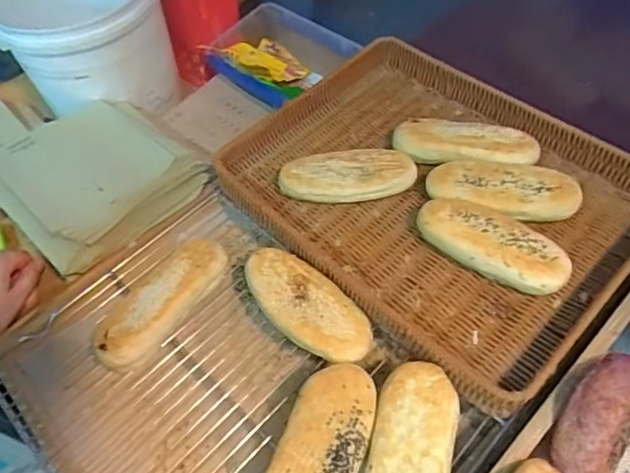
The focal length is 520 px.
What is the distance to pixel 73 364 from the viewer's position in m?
0.545

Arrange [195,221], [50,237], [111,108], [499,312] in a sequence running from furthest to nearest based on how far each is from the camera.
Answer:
[111,108]
[195,221]
[50,237]
[499,312]

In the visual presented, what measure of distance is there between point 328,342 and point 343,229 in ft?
0.449

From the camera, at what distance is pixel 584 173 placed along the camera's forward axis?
575 millimetres

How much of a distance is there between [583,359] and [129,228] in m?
0.468

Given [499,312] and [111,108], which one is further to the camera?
[111,108]

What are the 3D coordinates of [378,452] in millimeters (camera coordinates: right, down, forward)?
(50, 169, 403)

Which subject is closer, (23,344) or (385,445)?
(385,445)

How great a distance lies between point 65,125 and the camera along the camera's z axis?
2.210ft

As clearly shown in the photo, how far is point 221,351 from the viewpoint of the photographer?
529 millimetres

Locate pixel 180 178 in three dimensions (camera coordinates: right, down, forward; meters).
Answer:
(-0.158, -0.068, 0.605)

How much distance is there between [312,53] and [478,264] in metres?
0.529

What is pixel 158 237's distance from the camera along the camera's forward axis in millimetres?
593

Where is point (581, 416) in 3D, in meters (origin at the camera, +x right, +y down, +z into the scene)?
(0.195, 0.132, 0.379)

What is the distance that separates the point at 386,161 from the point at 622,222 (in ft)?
0.821

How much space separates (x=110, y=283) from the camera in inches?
21.85

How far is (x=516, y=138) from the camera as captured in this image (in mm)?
558

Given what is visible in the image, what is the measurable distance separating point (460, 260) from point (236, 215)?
0.880ft

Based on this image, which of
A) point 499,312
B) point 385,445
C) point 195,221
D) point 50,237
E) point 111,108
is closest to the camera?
point 385,445

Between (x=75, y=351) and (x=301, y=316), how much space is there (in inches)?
9.95

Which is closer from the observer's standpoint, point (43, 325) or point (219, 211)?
point (43, 325)

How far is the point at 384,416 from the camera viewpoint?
418 millimetres

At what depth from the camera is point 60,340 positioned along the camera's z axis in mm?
541
